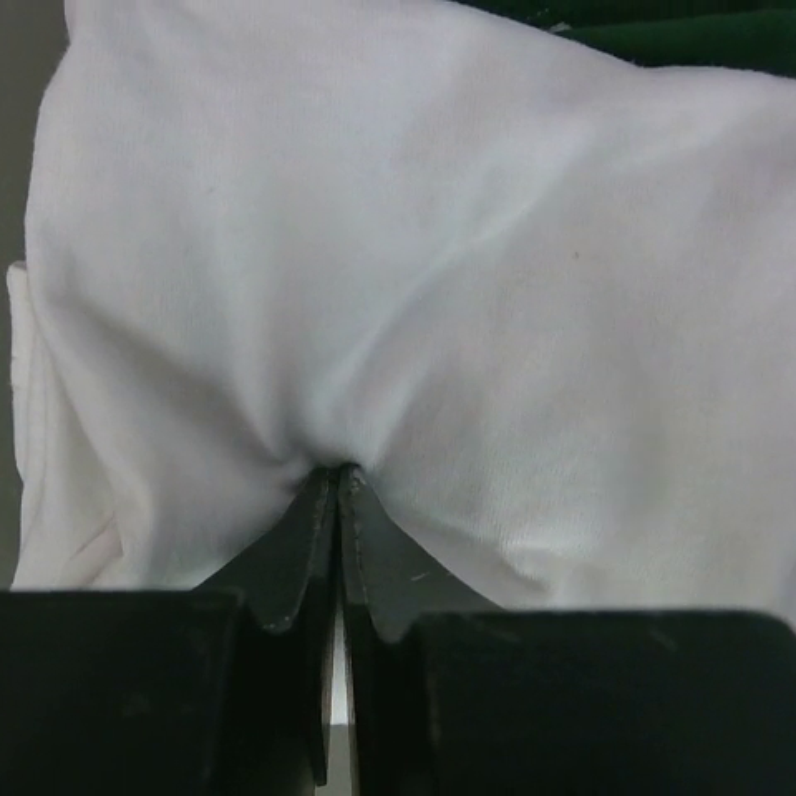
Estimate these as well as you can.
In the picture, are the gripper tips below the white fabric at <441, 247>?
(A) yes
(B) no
A
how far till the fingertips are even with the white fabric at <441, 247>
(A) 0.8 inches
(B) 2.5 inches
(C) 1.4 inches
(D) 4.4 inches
A
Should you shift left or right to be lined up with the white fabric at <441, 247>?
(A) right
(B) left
A
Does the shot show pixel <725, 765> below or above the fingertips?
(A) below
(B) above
A
